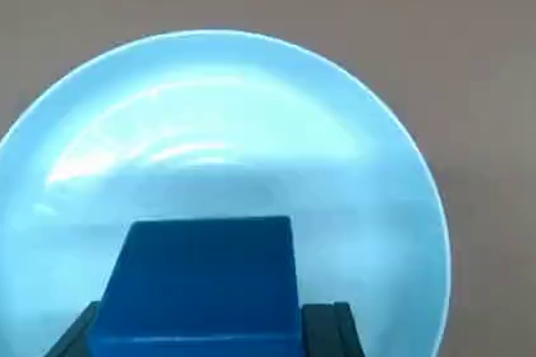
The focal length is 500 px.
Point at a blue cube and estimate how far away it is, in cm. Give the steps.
Pixel: (200, 316)
Edges: (88, 347), (301, 339)
Apparent span = sqrt((301 - 88)^2 + (347 - 339)^2) = 213 px
Physical span ≈ 4.7 cm
Depth = focal length * physical span / apparent span = 500 * 4.7 / 213 = 11.0 cm
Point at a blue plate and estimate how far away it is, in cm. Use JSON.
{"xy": [205, 111], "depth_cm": 20.5}
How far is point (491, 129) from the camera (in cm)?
22.7
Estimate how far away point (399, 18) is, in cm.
22.3
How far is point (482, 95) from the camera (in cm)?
22.7
